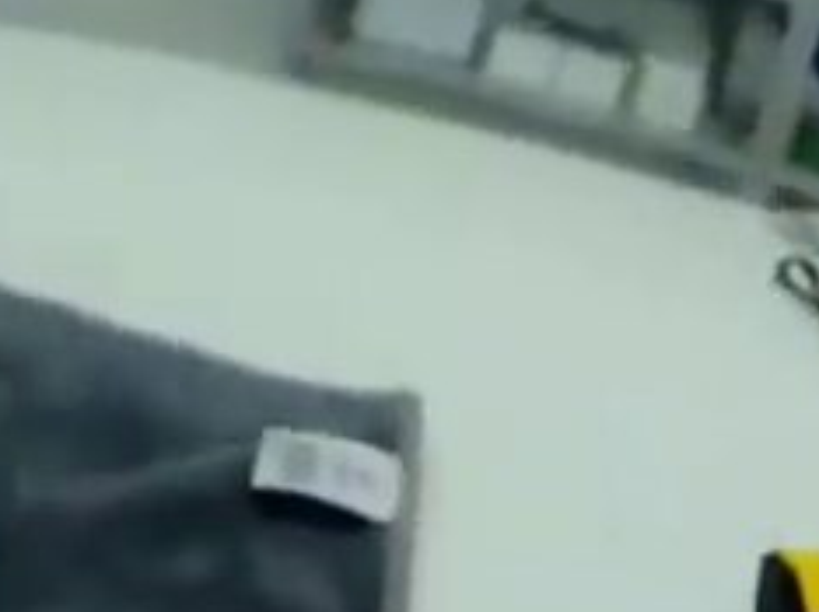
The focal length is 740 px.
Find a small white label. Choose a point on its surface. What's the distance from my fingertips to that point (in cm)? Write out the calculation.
Where the fingertips would meet: pixel (401, 521), depth ~ 12.8 cm
Small white label: pixel (327, 473), depth ~ 25.3 cm
Forward = object depth - fingertip depth = 25.3 - 12.8 = 12.5 cm
Right of the fingertips ~ -1.6 cm
Down from the fingertips ~ 3.5 cm
Total distance = sqrt(forward**2 + right**2 + down**2) = sqrt(12.5**2 + (-1.6)**2 + 3.5**2) = 13.1 cm
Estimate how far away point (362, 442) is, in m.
0.287
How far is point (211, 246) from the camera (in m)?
0.457
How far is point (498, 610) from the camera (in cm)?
21.9
